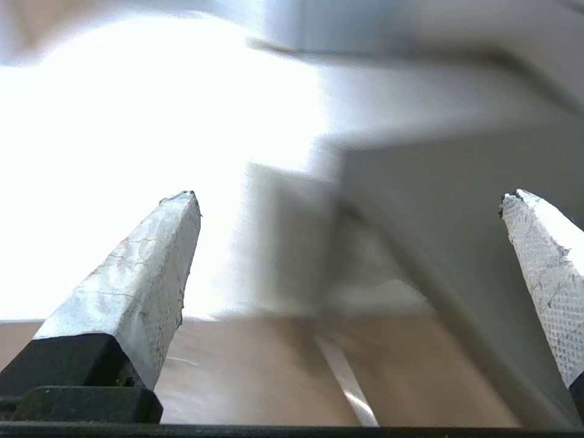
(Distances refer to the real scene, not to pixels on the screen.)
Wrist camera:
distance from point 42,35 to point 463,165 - 2.3m.
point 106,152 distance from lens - 1.4m.
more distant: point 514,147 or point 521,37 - Point 521,37.
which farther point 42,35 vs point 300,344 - Point 42,35.
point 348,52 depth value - 2.2m.
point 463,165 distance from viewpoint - 0.5m.
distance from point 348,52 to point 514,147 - 1.9m.
